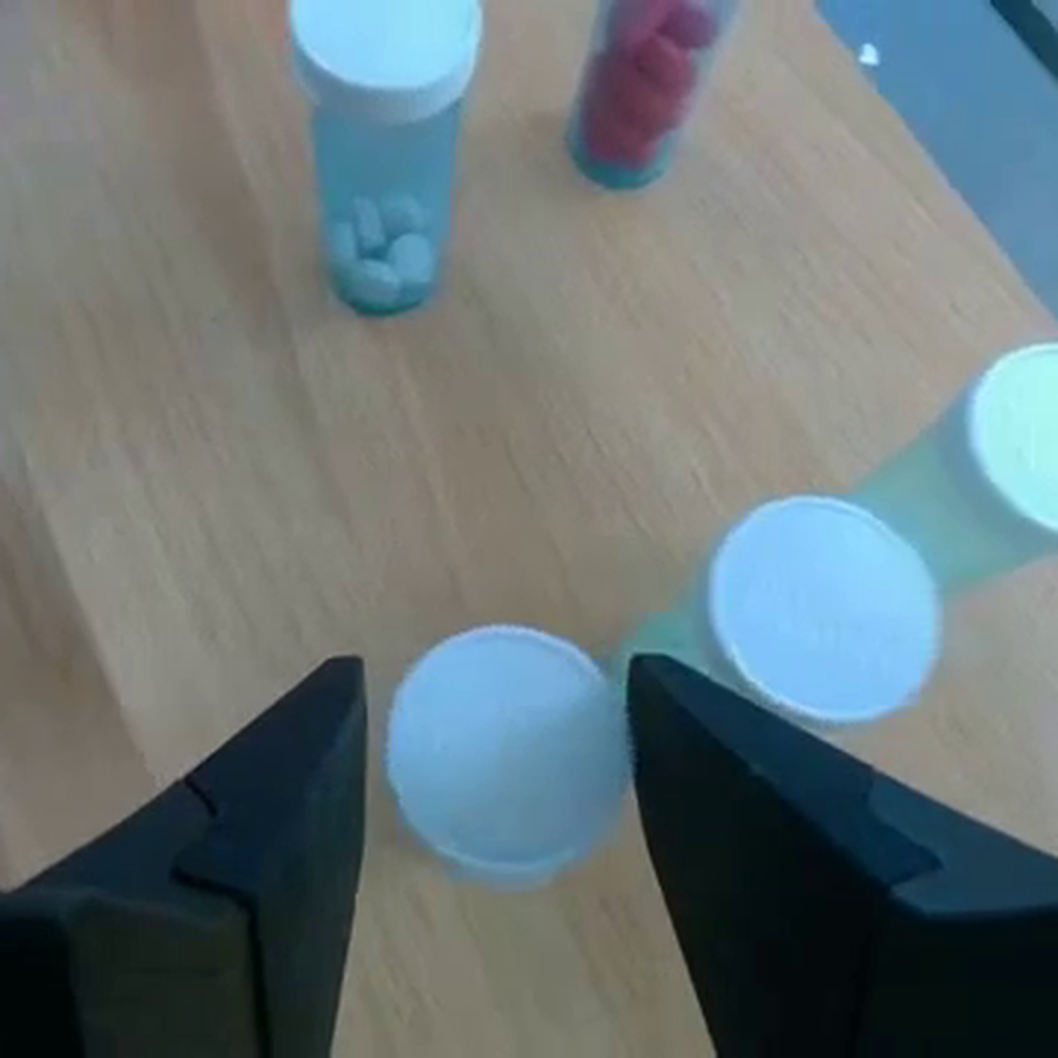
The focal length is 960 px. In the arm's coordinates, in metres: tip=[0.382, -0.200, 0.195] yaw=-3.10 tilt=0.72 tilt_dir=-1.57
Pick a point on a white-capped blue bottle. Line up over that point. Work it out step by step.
White-capped blue bottle: at (498, 747)
Going straight down, the gripper lands at: (514, 691)
Offset right in the picture: about -0.003 m
Offset up in the picture: about -0.007 m
Picture right, in the arm's axes = (cos(yaw), sin(yaw)) = (cos(-3.10), sin(-3.10)) = (-0.999, -0.042)
Picture up, in the arm's axes = (-sin(yaw), cos(yaw)) = (0.042, -0.999)
Move = offset right * picture right + offset up * picture up = -0.003 * (-0.999, -0.042) + (-0.007) * (0.042, -0.999) = (0.003, 0.007) m
Goal = tip + move = (0.382, -0.200) + (0.003, 0.007) = (0.385, -0.193) m
Length of the move = sqrt(0.003^2 + 0.007^2) = 0.008 m
Lined up to begin with (within 0.02 m)? 0.008 < 0.02, so yes
